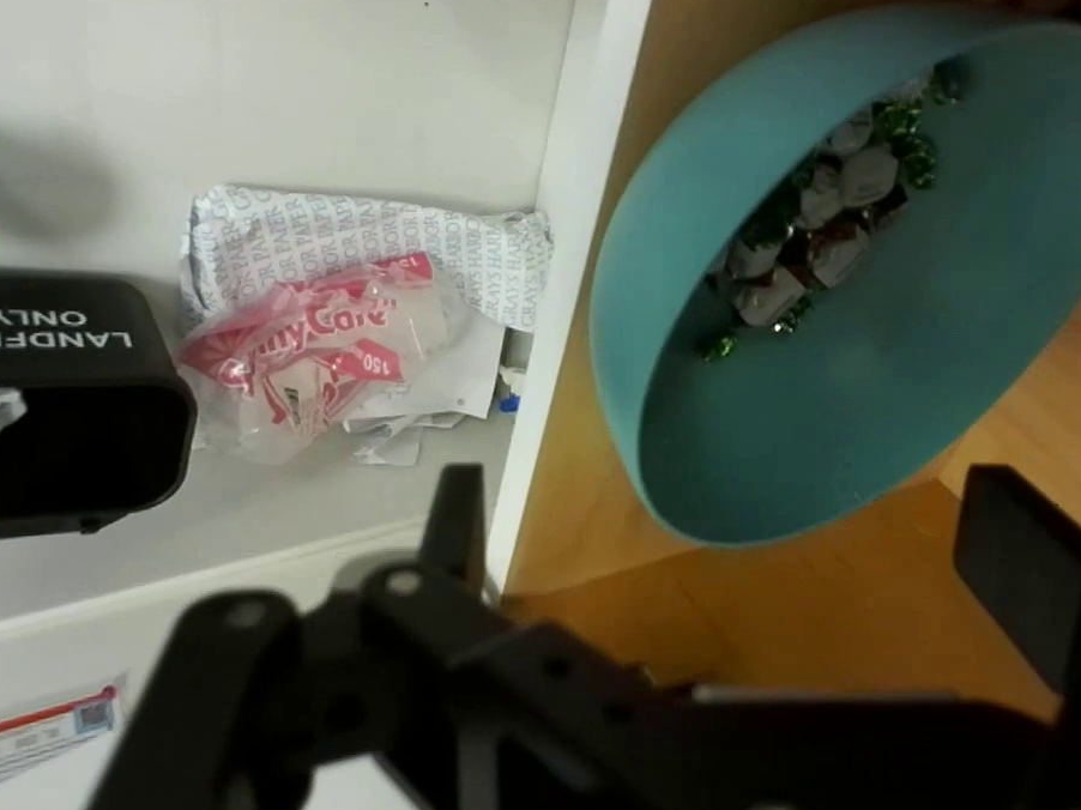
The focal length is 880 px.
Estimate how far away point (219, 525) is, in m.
0.804
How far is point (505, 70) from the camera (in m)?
0.779
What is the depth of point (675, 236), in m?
0.216
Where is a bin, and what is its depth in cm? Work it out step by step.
Position in the image: (37, 324)
Opposite edges: (30, 270), (30, 536)
Size in the image = 536 - 270 = 266 px
Actual size ~ 20.0 cm
Depth = focal length * actual size / size in the image = 880 * 20.0 / 266 = 66.2 cm
